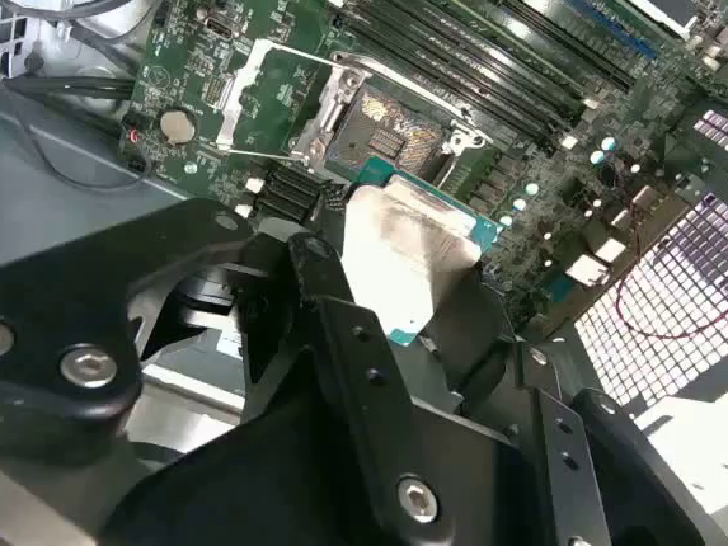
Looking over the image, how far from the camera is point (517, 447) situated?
0.087 meters

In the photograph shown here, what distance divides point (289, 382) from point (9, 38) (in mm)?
291

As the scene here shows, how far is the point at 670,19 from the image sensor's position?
20.1 centimetres

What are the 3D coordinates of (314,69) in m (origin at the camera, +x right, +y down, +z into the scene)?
(-0.028, -0.114, 0.282)

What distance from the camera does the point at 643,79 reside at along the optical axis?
279 millimetres

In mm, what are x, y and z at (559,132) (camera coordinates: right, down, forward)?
(111, -80, 286)

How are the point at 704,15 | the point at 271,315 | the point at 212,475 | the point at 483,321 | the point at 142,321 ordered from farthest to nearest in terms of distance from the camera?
the point at 704,15 → the point at 483,321 → the point at 271,315 → the point at 142,321 → the point at 212,475

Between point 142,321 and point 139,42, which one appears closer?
point 142,321

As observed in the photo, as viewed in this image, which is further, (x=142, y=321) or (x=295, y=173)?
(x=295, y=173)

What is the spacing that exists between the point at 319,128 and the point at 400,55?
0.199 feet

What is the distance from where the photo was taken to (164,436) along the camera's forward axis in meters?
0.373

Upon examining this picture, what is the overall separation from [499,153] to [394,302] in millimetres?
195

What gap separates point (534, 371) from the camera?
110mm

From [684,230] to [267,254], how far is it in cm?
26.8

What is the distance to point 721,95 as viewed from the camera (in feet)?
0.790

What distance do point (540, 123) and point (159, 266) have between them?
26.2cm

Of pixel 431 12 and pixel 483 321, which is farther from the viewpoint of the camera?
pixel 431 12

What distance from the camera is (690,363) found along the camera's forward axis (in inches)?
9.64

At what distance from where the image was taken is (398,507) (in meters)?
0.060

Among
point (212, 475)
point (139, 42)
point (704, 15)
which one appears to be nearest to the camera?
point (212, 475)

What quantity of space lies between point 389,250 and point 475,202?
0.192 m

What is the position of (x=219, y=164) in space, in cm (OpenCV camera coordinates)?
(-9.0, -6.8, 31.6)

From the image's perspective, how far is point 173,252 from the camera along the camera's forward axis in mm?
89
